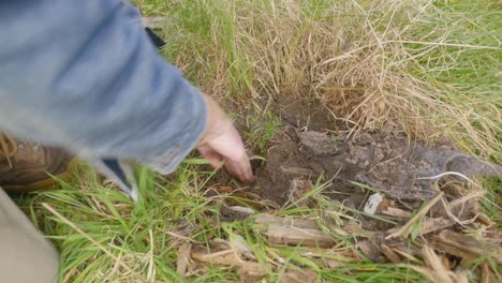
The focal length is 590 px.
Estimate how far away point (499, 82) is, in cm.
107.0
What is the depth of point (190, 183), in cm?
99.5
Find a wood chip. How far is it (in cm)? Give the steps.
Position in the image: (294, 232)
Edge pixels: (255, 221), (334, 241)
Size in pixels = √((334 − 255)² + (241 − 221)²) = 81 px
Physical size ≈ 12.0 cm
Depth = focal length × physical size ÷ size in pixels = 590 × 12.0 ÷ 81 = 87.4 cm
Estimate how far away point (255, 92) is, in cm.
109.6
